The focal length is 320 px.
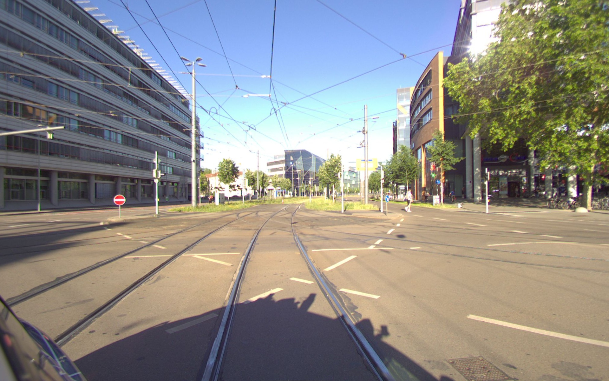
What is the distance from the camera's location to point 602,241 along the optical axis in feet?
34.8

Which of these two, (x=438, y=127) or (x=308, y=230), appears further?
(x=438, y=127)

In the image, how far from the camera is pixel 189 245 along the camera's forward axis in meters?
10.2

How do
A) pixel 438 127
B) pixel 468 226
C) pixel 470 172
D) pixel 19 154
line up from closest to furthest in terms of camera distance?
1. pixel 468 226
2. pixel 19 154
3. pixel 470 172
4. pixel 438 127

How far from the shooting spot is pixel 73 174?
38255mm

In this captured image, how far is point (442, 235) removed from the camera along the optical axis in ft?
41.0

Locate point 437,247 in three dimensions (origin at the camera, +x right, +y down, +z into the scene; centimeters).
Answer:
(421, 171, 966)

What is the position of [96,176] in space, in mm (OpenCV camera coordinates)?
(-26873, -1629, 41834)

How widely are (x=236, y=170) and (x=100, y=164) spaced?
61.4 feet

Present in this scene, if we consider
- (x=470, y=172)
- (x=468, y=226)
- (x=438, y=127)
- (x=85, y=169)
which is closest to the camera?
(x=468, y=226)

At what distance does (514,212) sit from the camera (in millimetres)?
30043

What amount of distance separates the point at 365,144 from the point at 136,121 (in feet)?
131

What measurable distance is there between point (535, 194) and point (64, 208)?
60.0m

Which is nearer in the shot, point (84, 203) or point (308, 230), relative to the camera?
point (308, 230)

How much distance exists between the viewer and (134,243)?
1062 centimetres

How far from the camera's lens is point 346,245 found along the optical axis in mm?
9994

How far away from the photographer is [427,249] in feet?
29.4

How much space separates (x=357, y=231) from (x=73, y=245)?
10.4 metres

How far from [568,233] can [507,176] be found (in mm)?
39640

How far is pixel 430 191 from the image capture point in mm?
56299

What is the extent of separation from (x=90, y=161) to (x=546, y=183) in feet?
221

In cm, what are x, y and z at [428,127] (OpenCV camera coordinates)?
(2276, -1073, 5610)

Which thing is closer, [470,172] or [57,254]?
[57,254]
